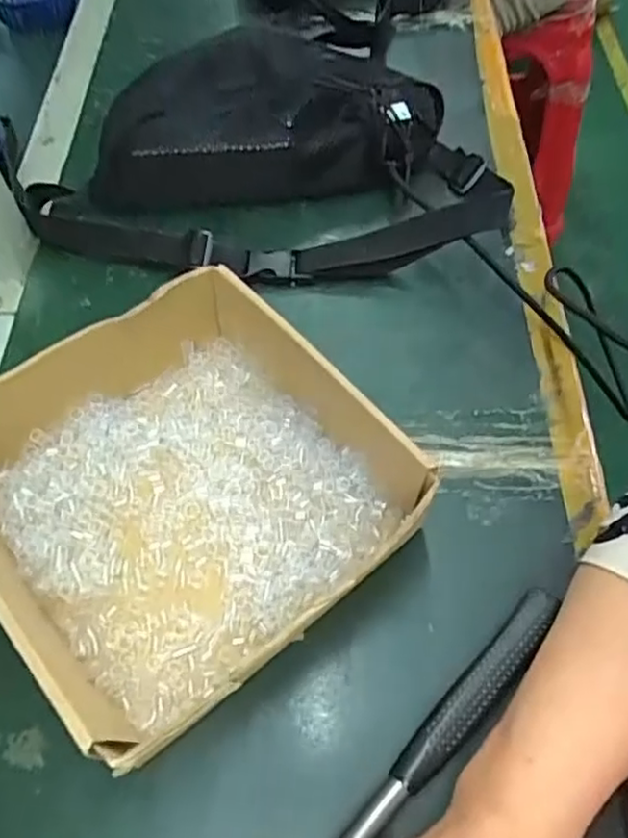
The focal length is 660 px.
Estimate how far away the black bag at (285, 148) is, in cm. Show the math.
Opposite edges: (101, 129), (513, 192)
Physical span ≈ 31.5 cm
Span in pixels = √((513 - 101)² + (192 - 129)²) = 417 px
Distance = focal length × physical span / span in pixels = 660 × 31.5 / 417 = 49.9 cm
